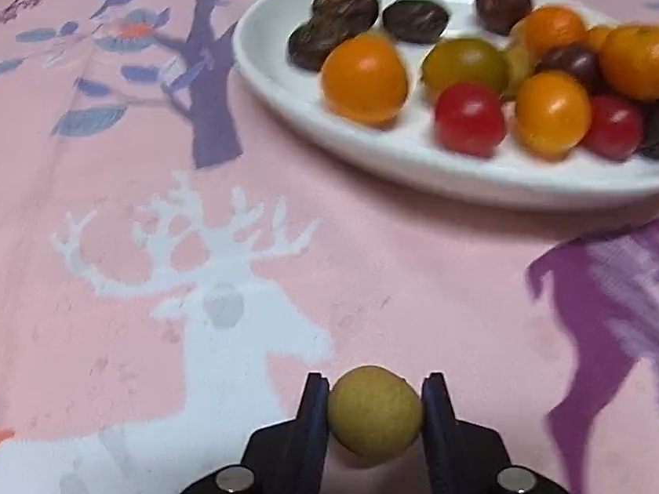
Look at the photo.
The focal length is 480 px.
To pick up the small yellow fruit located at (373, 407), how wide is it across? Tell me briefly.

I'd estimate 0.024 m.

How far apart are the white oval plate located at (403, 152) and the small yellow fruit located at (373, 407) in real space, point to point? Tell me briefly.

I get 0.081 m.

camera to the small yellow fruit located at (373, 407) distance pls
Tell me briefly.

It's 0.110 m away.

